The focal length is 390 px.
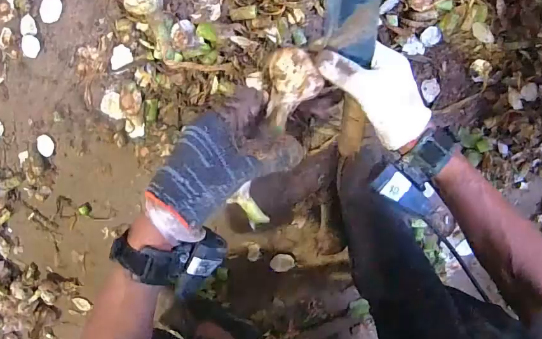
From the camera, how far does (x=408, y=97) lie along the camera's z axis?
1.165ft

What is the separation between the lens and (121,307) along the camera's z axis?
0.319 meters

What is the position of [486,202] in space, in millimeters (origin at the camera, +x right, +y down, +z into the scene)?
(216, 35, 349)

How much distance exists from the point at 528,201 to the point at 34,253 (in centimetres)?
97.4

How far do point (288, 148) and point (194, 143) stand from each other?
80 millimetres

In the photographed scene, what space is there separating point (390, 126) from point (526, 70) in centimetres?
30.8

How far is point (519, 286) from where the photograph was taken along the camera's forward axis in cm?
33.1

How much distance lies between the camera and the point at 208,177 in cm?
31.5

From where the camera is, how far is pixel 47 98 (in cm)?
56.2

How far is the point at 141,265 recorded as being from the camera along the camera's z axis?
1.033 feet

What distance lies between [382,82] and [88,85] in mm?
439

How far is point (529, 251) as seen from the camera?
32.5 centimetres

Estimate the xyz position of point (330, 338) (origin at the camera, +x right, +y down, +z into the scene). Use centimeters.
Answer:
(11.7, 33.2, 71.0)

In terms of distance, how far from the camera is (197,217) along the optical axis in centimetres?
32.2

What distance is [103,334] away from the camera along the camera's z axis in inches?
12.39

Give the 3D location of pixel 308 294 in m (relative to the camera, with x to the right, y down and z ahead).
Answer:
(0.069, 0.229, 0.690)
